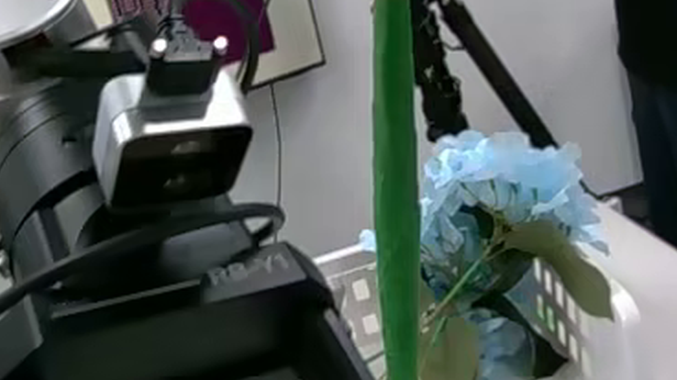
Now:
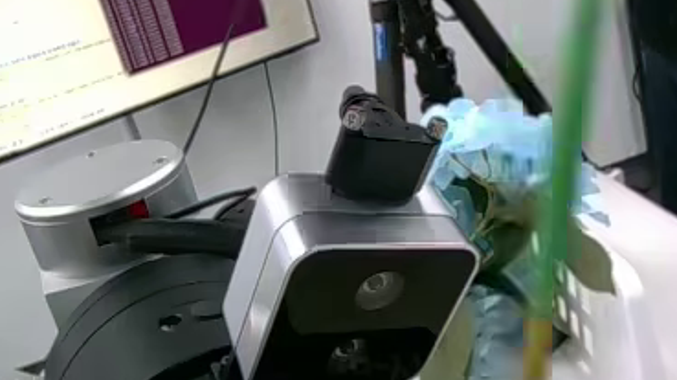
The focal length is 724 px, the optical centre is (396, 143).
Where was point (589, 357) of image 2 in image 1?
[587, 379]
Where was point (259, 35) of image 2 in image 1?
[266, 57]
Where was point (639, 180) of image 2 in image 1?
[636, 210]
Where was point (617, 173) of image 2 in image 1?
[614, 202]
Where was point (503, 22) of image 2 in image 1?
[505, 51]
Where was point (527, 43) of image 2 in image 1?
[528, 71]
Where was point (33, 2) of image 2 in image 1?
hidden
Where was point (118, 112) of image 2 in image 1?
hidden
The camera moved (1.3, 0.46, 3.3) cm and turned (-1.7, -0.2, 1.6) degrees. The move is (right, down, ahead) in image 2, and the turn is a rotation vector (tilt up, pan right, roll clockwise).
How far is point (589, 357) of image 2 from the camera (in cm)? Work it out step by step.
In image 1: (587, 379)
Lens distortion: small
With the camera's turn undone = (587, 379) rotated by (1.7, 0.2, -1.6) degrees = (594, 350)
Parallax in y = 350 - 357 = -7 px, too small to triangulate
Depth ≈ 57.4 cm
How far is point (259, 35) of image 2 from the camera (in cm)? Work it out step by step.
In image 1: (266, 57)
Lens distortion: small
With the camera's turn undone = (266, 57) rotated by (1.7, 0.2, -1.6) degrees = (265, 39)
Parallax in x = 265 - 259 = 6 px, too small to triangulate
Depth ≈ 198.7 cm
